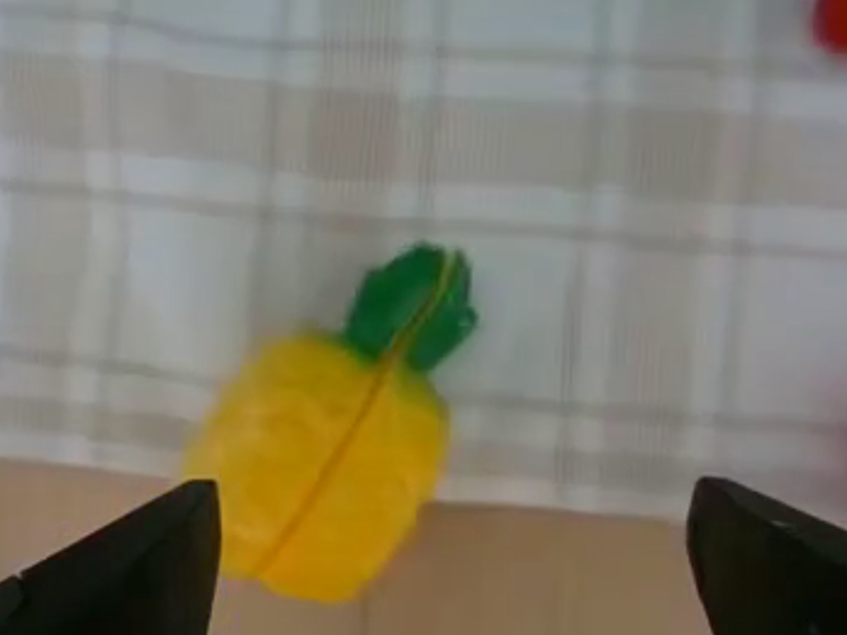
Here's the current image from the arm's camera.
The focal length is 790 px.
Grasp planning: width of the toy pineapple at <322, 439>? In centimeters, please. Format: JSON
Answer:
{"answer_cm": 4.1}
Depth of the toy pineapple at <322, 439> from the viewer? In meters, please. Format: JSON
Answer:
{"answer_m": 0.144}
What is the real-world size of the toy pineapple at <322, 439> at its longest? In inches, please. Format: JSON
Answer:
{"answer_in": 3.0}
